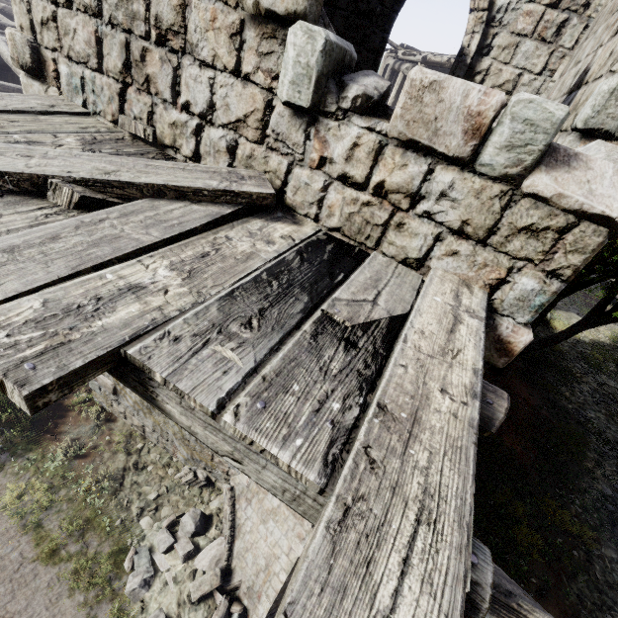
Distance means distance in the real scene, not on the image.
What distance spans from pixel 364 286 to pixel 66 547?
22.0 feet

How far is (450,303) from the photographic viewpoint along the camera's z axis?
223cm

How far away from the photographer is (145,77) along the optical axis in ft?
9.87

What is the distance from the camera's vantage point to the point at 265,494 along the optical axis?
5.34 metres

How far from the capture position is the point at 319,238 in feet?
8.93

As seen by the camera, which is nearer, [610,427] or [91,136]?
[91,136]

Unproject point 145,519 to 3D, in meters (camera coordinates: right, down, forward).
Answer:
(-3.03, 3.92, 5.83)

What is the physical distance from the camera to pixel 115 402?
6989mm

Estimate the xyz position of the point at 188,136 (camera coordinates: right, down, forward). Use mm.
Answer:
(-1176, -1676, 3089)

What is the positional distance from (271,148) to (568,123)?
270 cm

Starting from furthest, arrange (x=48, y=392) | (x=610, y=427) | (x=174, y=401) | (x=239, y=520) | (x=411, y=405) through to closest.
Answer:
(x=610, y=427), (x=239, y=520), (x=411, y=405), (x=174, y=401), (x=48, y=392)

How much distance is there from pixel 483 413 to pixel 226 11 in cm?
336

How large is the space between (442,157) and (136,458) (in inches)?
302

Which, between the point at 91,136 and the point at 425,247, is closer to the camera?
the point at 425,247

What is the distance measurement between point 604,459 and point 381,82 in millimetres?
12741

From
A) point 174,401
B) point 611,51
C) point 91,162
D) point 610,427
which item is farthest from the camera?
point 610,427

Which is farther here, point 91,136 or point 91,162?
point 91,136

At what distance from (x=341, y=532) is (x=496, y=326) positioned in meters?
2.13

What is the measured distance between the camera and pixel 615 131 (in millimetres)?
2305

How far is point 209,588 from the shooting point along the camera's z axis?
16.1ft

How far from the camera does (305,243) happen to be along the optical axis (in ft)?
8.42

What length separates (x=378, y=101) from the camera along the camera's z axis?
2.36m

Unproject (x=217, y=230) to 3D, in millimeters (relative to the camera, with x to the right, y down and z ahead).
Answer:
(-655, -555, 2251)
